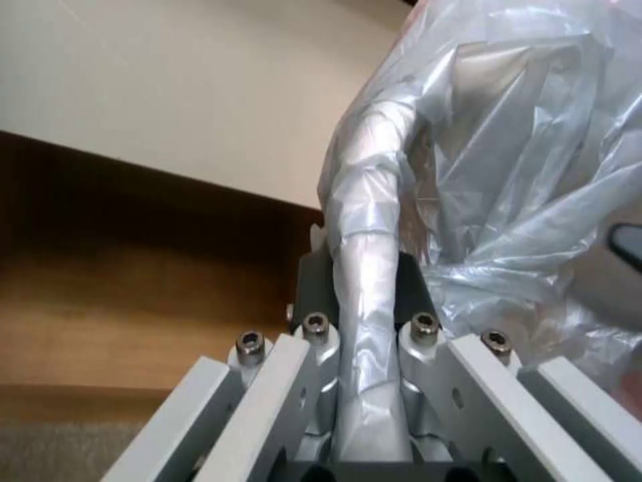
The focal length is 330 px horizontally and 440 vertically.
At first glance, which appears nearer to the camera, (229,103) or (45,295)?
(229,103)

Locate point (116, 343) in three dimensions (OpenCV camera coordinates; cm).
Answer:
(-24.3, 9.4, 38.3)

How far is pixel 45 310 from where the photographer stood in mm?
376

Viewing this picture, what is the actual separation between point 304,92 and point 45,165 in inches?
17.64

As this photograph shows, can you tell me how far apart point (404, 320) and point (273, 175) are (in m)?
0.187

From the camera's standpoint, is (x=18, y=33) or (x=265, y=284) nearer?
(x=18, y=33)

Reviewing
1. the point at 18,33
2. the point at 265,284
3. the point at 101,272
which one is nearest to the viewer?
the point at 18,33

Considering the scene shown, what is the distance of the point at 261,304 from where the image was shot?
1.648ft

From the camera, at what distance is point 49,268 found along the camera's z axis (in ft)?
1.351

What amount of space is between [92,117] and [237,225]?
1.262 feet

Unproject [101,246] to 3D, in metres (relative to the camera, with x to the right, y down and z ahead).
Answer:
(-0.316, 0.010, 0.465)

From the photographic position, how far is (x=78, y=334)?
1.225 feet

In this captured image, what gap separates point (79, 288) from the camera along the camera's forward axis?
40.9cm

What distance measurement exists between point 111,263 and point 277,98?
35.0 cm

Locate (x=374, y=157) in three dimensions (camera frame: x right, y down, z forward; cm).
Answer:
(2.0, -2.2, 12.0)

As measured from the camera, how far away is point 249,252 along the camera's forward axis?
0.568 meters

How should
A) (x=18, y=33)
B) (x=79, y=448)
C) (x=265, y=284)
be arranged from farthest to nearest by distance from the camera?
(x=265, y=284) > (x=79, y=448) > (x=18, y=33)

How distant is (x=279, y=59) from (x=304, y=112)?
35mm

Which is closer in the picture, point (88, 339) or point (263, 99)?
point (263, 99)

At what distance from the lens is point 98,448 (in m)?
0.371

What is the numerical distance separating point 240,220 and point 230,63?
1.308ft

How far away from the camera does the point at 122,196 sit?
0.545 metres

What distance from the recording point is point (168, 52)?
0.215 meters
